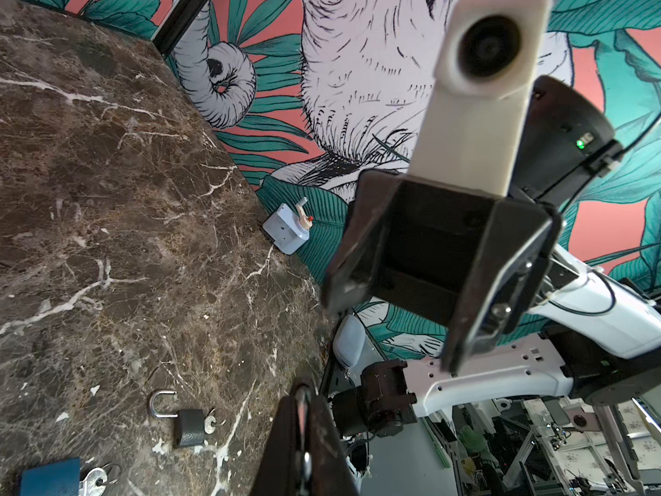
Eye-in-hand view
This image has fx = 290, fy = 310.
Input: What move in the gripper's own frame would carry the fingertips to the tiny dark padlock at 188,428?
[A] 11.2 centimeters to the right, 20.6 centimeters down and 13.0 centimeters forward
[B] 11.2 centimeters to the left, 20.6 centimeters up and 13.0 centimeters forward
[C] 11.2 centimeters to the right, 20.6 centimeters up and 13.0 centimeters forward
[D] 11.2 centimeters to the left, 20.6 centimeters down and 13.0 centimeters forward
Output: D
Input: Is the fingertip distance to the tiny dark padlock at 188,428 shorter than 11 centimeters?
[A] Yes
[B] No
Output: B
